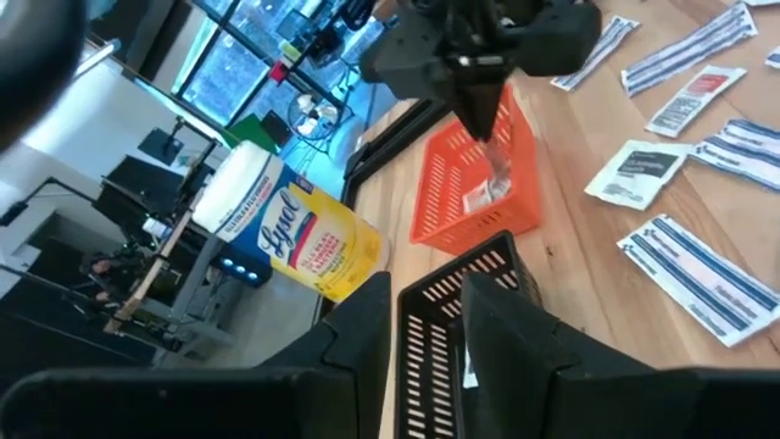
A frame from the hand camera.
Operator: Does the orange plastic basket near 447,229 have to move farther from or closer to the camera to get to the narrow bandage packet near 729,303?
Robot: closer
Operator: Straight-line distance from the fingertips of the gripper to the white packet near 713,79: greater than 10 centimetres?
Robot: yes
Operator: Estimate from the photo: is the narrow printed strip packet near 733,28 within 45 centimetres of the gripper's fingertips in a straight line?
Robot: yes
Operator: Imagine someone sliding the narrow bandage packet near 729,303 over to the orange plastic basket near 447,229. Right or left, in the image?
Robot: left
